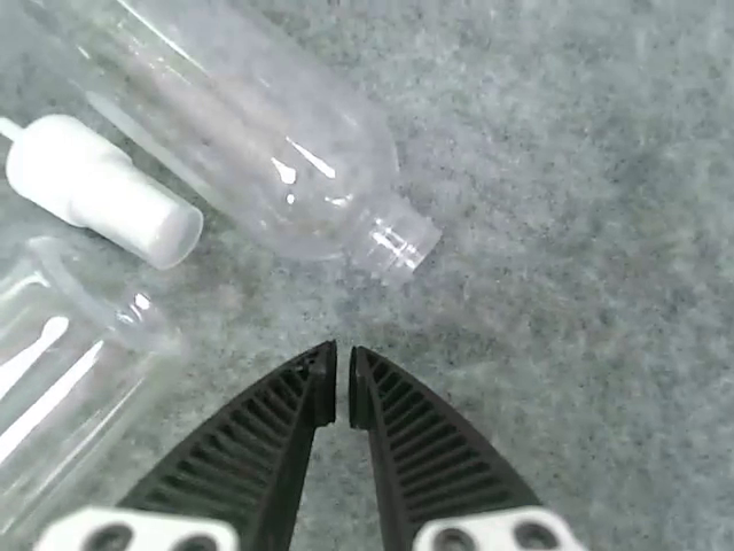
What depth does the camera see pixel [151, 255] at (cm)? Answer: 12
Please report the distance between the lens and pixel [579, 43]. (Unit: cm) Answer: 15
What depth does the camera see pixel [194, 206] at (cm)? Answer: 14
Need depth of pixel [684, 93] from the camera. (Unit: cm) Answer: 15
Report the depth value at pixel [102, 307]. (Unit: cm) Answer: 14
